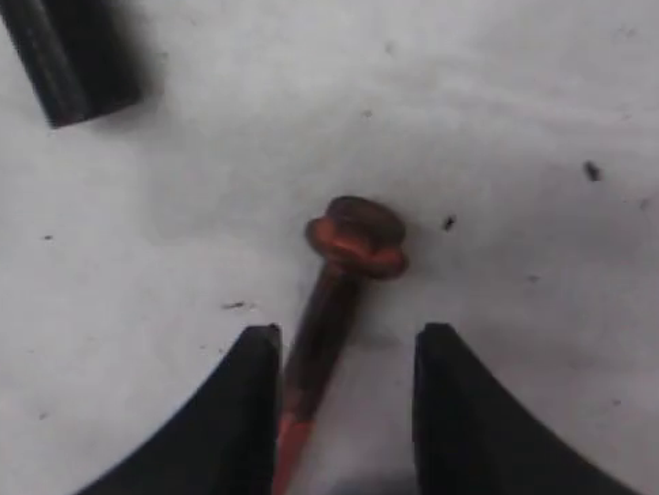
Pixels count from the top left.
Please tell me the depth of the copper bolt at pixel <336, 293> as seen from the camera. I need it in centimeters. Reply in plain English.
The range from the camera to the copper bolt at pixel <336, 293> is 13.8 cm.
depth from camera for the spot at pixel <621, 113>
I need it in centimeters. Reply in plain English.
The distance from the camera to the spot at pixel <621, 113> is 12.5 cm.
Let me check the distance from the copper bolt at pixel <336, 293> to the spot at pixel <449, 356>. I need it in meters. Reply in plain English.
The distance of the copper bolt at pixel <336, 293> from the spot at pixel <449, 356> is about 0.034 m.
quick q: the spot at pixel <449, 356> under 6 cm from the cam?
no
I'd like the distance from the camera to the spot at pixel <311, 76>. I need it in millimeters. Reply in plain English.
The depth of the spot at pixel <311, 76> is 129 mm.
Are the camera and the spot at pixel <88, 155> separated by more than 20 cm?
no
